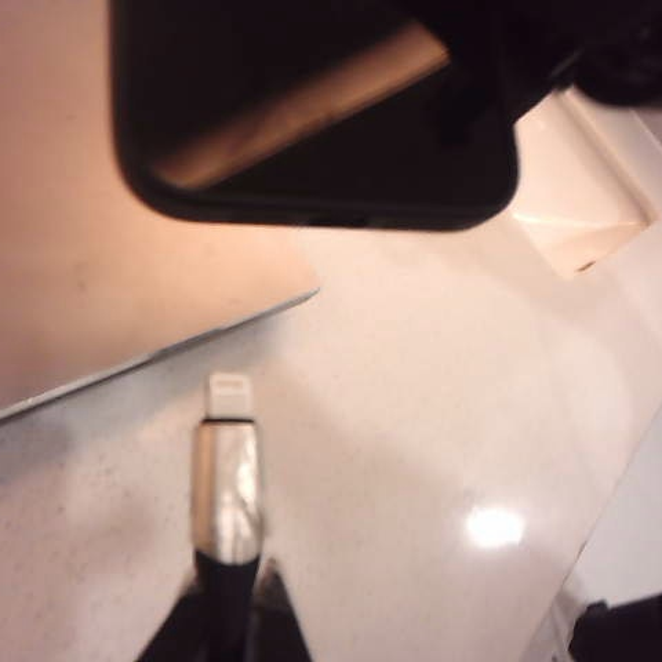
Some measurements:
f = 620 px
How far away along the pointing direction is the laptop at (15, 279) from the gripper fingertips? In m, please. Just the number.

0.13

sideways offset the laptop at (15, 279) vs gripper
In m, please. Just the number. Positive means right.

-0.09

